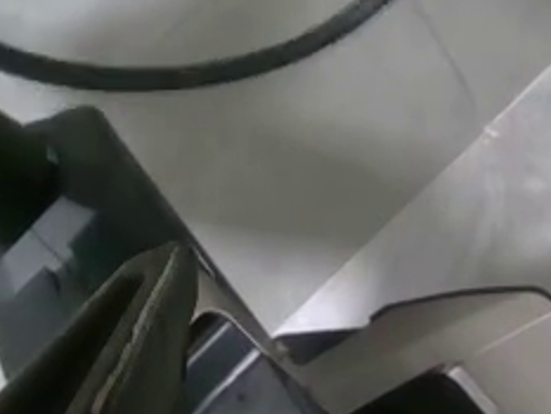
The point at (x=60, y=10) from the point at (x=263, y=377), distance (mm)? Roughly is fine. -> about 369 mm
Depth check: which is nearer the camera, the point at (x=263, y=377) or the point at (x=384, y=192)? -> the point at (x=263, y=377)
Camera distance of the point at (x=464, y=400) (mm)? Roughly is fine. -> about 701 mm
